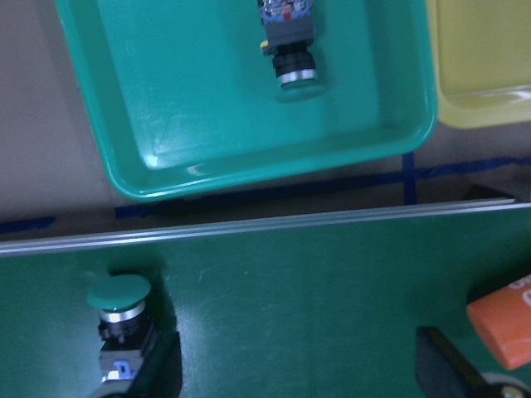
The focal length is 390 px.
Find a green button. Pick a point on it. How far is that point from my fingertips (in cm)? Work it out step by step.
Where the fingertips would meet: at (295, 337), depth ≈ 16.0 cm
Green button: at (117, 293), depth ≈ 25.6 cm
Ahead = object depth - fingertip depth = 25.6 - 16.0 = 9.6 cm
Right of the fingertips ≈ -11.1 cm
Down from the fingertips ≈ 0.5 cm
Total distance = √(ahead² + right² + down²) = √(9.6² + (-11.1)² + 0.5²) = 14.7 cm
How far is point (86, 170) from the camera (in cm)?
31.6
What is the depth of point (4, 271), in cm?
26.2
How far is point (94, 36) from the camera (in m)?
0.281
